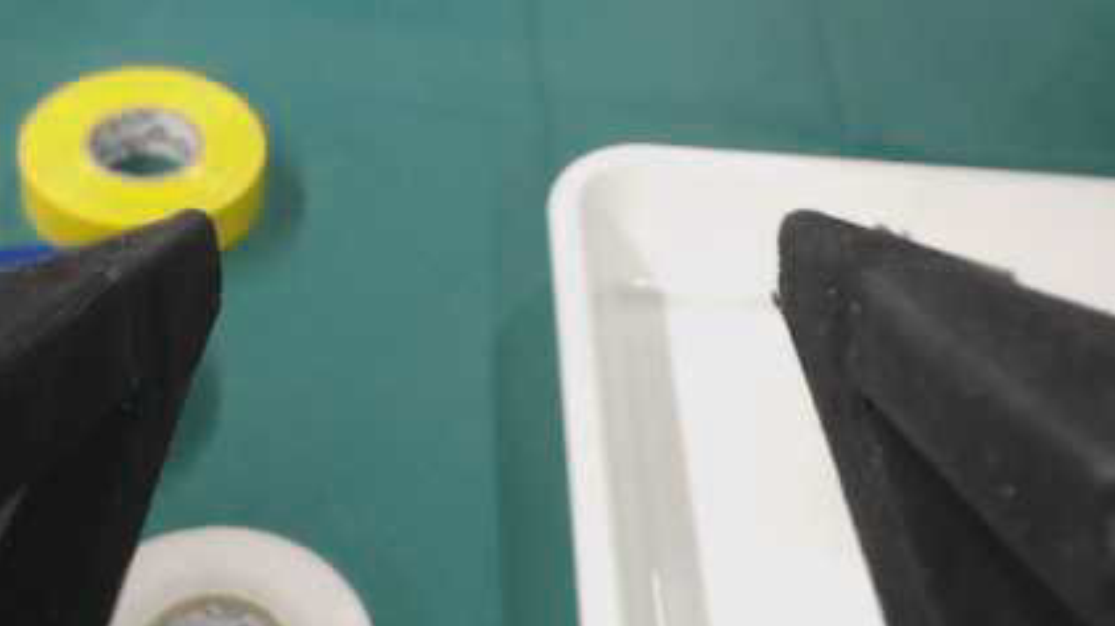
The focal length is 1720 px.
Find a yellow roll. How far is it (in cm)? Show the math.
Position in the image: (125, 146)
Opposite edges: (19, 154), (265, 158)
Span in pixels = sqrt((265 - 19)^2 + (158 - 154)^2) = 246 px
Actual span ≈ 7.1 cm
Depth = focal length * actual span / span in pixels = 1720 * 7.1 / 246 = 49.6 cm
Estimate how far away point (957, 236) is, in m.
0.524
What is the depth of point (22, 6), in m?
0.590
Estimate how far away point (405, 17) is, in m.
0.612
